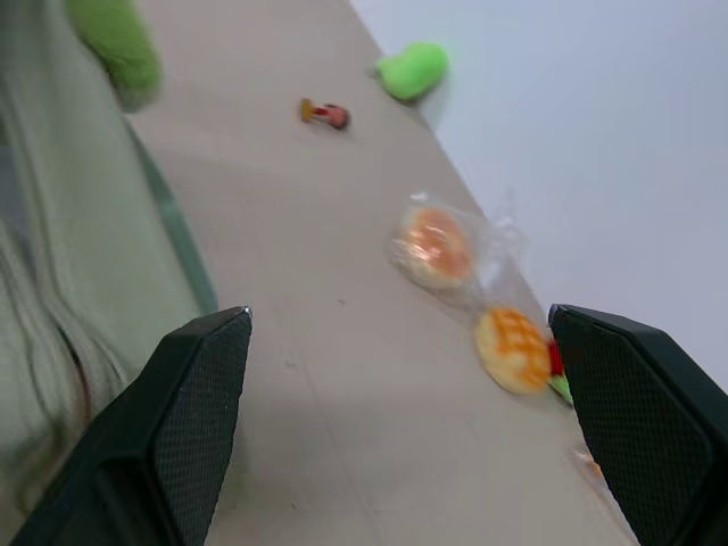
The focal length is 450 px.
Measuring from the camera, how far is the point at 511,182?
0.605 meters

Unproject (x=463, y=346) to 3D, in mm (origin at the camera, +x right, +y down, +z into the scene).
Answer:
(103, 73, 441)

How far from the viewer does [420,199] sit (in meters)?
0.550

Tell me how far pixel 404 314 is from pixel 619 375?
1.115ft

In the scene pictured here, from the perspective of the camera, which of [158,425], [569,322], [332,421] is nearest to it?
[158,425]

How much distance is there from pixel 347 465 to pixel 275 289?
13.6 cm

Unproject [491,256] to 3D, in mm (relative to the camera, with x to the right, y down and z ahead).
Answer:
(145, -17, 489)

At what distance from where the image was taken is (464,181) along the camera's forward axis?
65.9 centimetres

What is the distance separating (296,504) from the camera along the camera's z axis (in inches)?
10.20

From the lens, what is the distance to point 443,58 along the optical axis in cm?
66.6

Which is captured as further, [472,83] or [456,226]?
[472,83]

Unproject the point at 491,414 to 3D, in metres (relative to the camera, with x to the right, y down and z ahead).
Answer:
(0.122, 0.130, 0.411)

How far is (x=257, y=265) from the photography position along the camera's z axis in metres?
0.346

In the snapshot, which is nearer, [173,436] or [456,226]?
[173,436]

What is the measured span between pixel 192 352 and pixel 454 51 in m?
0.687

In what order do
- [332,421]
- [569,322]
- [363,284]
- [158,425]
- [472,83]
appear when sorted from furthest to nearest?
[472,83], [363,284], [332,421], [569,322], [158,425]

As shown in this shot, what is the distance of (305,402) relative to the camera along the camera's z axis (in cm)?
30.3

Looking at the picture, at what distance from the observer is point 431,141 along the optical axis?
684 mm

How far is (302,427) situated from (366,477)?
56mm

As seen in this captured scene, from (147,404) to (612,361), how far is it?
76mm

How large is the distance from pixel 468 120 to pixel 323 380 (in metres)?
0.476

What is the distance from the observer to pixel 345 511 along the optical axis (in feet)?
0.901

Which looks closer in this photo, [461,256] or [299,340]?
[299,340]
